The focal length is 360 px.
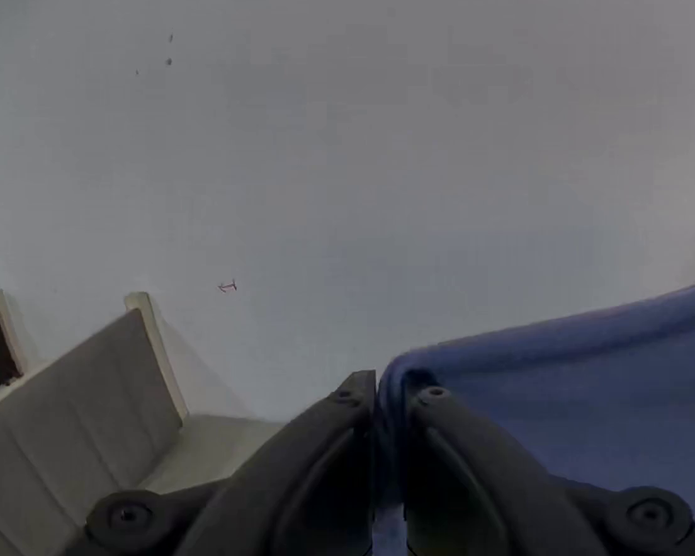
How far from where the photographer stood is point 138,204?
801mm

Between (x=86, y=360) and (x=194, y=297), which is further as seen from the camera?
(x=194, y=297)

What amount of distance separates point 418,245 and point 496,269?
17.8 centimetres

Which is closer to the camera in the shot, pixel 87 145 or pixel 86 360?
pixel 86 360

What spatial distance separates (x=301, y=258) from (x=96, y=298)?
2.263ft

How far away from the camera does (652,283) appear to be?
0.673 m

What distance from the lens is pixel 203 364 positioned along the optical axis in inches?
36.47

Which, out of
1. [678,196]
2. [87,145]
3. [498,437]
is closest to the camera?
[498,437]

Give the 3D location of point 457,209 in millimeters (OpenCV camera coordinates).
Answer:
(223, -137, 691)

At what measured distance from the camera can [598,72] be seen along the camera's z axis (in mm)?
539

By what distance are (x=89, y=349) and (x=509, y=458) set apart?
86.2 centimetres

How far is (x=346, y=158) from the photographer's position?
69.0 centimetres

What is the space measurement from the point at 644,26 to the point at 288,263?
0.999m

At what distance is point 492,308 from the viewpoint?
75.1 centimetres

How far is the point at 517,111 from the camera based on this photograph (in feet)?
1.982

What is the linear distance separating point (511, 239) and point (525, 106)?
0.280 m

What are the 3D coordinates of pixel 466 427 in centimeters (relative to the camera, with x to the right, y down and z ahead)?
(2.7, 3.6, 7.7)

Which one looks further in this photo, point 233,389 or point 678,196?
point 233,389

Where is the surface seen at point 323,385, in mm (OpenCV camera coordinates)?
(-62, 269, 882)

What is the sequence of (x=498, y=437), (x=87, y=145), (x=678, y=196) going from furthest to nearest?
(x=87, y=145) > (x=678, y=196) > (x=498, y=437)

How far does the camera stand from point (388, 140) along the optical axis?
66.6cm

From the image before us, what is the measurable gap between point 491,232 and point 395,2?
51.7 centimetres

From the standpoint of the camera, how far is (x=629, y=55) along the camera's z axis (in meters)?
0.507
